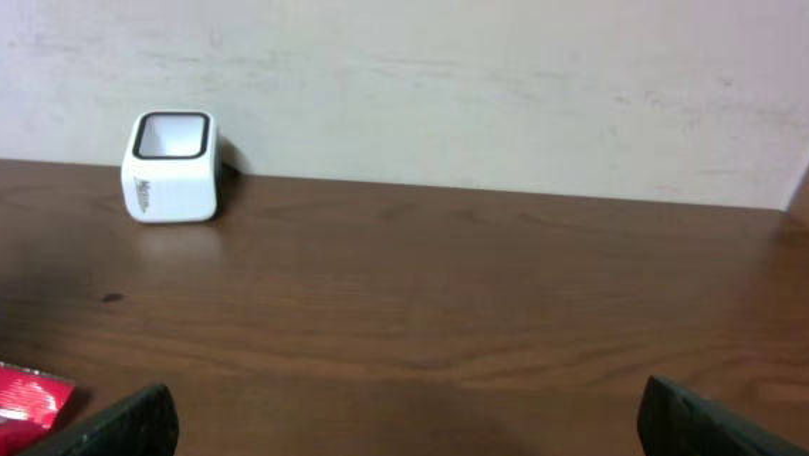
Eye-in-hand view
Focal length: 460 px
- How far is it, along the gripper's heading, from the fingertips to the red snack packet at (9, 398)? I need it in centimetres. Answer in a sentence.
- The axial distance from the jaws to the red snack packet at (9, 398) is 13.1 cm.
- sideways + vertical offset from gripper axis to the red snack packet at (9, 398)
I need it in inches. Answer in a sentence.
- The sideways and vertical offset from the gripper's axis to the red snack packet at (9, 398) is 8.9 in to the left and 4.5 in down.
